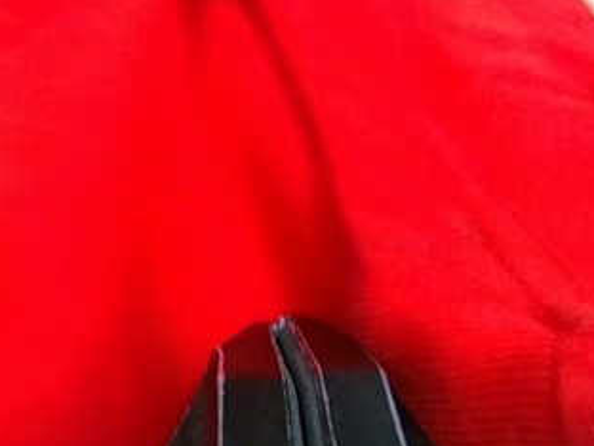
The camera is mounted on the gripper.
The cloth seen at <273, 244> is at a depth of 4.1 inches.
The point at <191, 42> is at a depth of 5.0 inches.
The point at <492, 182> is at a depth of 4.5 inches.
The point at <309, 84> is at a depth of 4.5 inches.
The point at <240, 197> is at a depth of 4.3 inches.
The point at <503, 115> is at a depth of 4.9 inches.
The real-world distance between the point at <393, 88> and the cloth seen at <273, 244> is approximately 1.3 inches.
Measured point to point, the point at <503, 115> and the point at <492, 182> are 0.6 inches apart.
